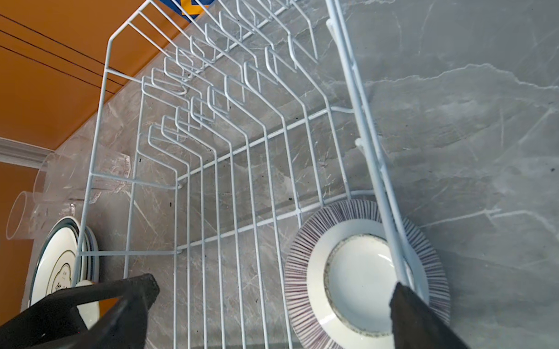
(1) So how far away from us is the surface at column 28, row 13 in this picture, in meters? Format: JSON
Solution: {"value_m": 0.477}
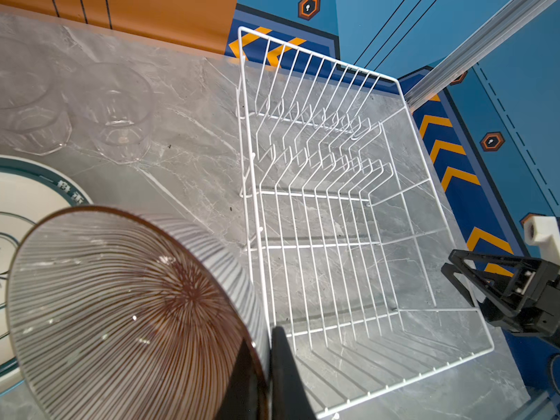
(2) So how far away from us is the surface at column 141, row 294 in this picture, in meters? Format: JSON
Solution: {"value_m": 0.126}
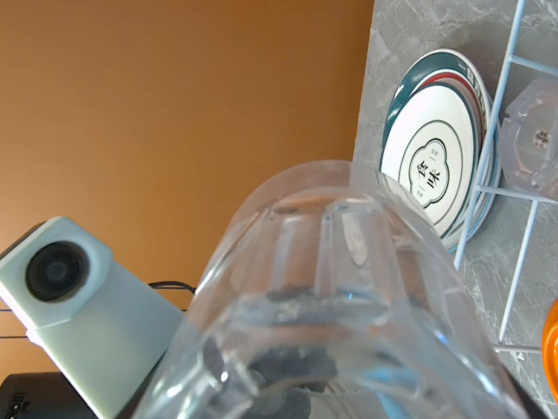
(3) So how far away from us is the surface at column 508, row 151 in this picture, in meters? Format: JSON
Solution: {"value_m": 0.245}
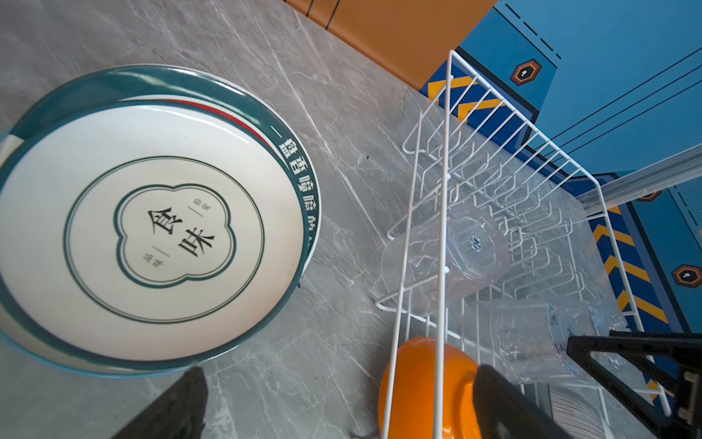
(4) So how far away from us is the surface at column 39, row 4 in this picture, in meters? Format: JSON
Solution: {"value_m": 0.228}
